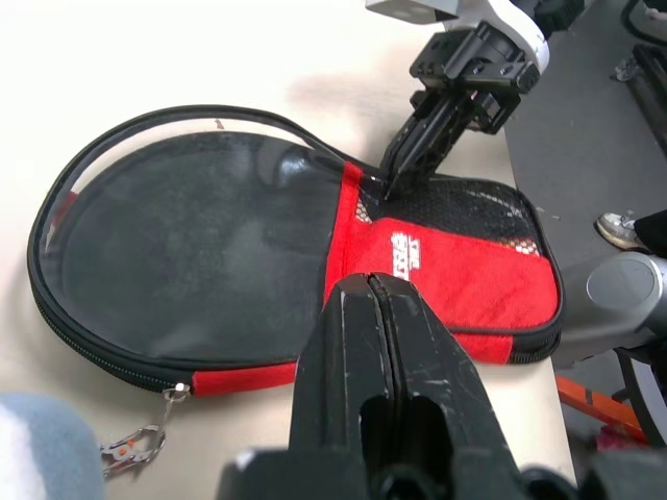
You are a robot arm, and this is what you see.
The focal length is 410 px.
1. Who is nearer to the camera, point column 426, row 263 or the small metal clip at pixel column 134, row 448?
I'd say the small metal clip at pixel column 134, row 448.
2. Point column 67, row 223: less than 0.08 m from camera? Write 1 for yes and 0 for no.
0
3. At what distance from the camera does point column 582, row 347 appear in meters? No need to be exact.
Its depth is about 0.41 m.
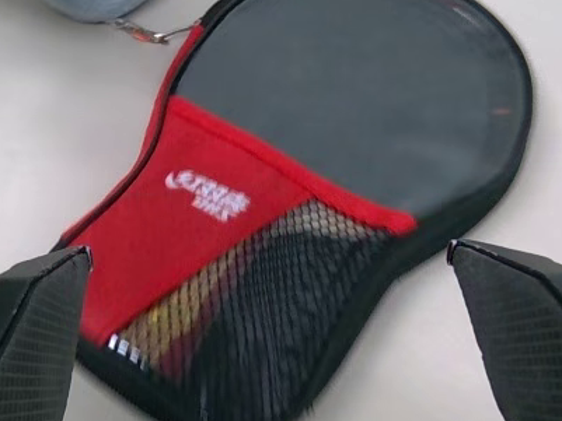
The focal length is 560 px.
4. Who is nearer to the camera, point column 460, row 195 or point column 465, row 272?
I'd say point column 465, row 272.
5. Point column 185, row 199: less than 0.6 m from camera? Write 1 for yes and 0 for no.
1
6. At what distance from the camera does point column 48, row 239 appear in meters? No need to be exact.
Its depth is about 0.24 m.
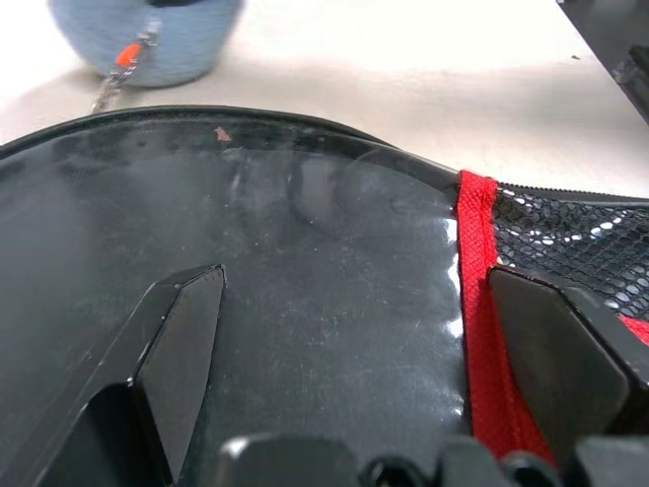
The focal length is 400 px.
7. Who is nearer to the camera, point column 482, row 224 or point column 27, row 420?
I'd say point column 27, row 420.
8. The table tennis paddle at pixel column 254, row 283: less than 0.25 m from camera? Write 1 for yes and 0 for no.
1
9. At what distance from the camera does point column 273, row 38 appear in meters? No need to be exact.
Its depth is about 0.24 m.
